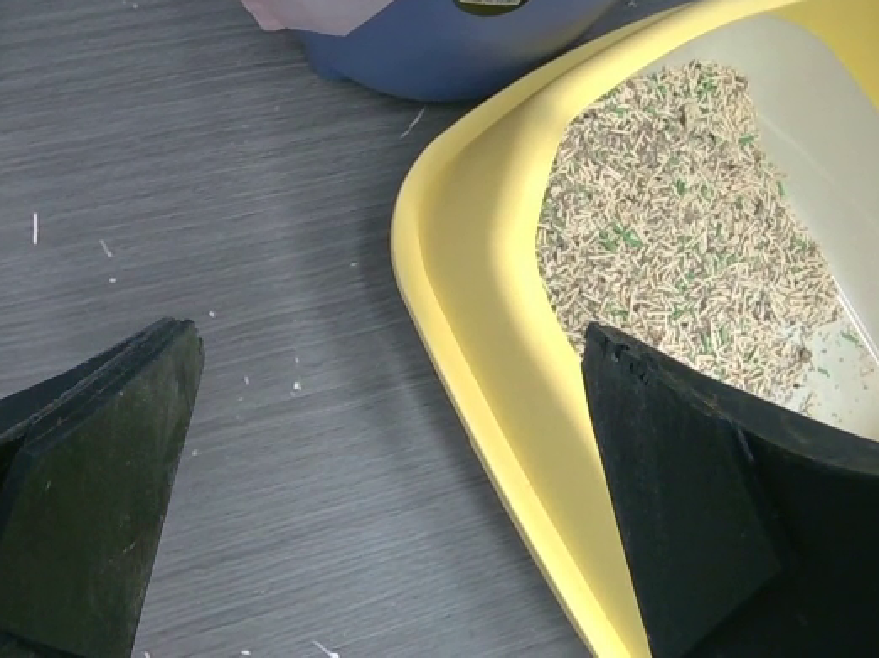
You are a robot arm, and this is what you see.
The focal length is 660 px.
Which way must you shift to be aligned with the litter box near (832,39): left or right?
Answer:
right
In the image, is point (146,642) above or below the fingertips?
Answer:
below
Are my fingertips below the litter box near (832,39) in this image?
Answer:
yes
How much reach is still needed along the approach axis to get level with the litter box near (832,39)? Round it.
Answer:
about 0.21 metres
